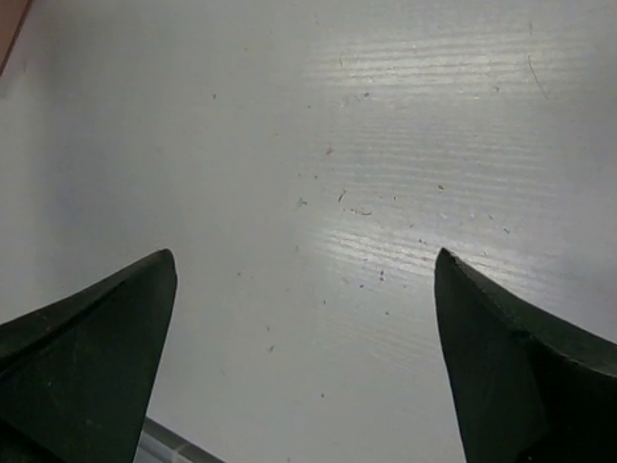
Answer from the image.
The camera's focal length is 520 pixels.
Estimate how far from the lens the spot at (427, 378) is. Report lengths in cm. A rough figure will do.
29 cm.
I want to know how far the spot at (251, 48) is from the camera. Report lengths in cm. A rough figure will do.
33 cm.
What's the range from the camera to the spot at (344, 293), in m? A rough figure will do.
0.32 m.
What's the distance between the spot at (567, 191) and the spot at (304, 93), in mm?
159 mm.
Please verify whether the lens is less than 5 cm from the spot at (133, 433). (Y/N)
N.
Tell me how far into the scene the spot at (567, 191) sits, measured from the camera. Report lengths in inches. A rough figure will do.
9 in.
